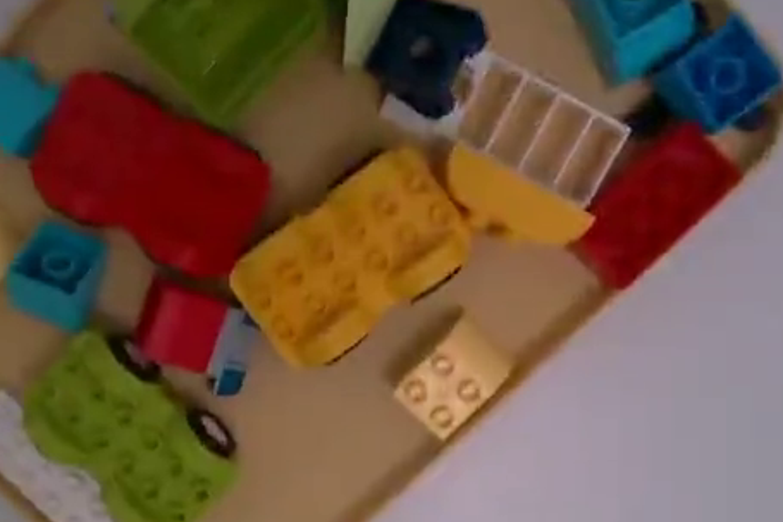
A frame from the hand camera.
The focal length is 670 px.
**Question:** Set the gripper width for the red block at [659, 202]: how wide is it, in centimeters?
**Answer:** Probably around 3.8 cm.

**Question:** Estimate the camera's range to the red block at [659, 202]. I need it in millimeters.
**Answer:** Roughly 275 mm from the viewpoint.

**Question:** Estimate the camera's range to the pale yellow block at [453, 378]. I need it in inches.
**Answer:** 11.5 in from the camera.

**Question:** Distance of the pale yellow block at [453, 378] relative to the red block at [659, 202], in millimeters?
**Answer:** I get 111 mm.

